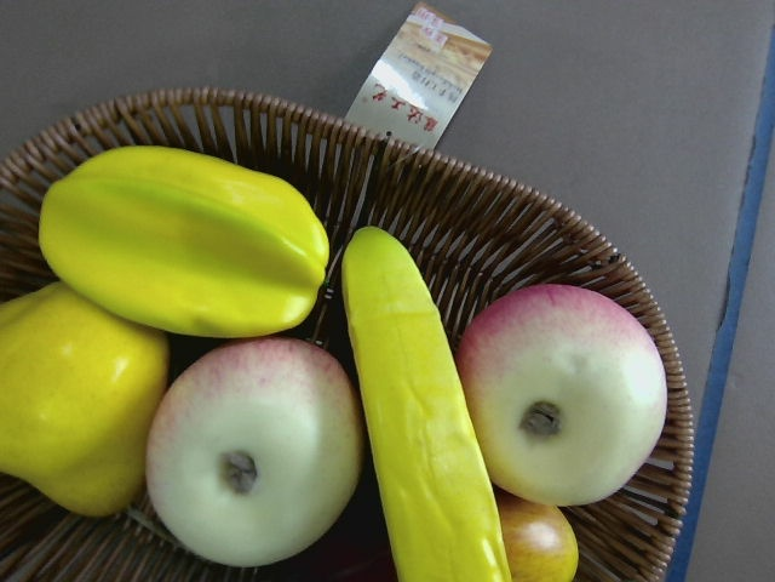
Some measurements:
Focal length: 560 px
Say the depth of the pink apple located at 561,369.

0.185 metres.

Teleop here, how wide is the starfruit located at 189,243 so I can set the jaws?

0.068 metres.

What's the camera's distance to the starfruit located at 189,243?

0.190 metres.

Next: overall length of the starfruit located at 189,243.

0.100 metres.

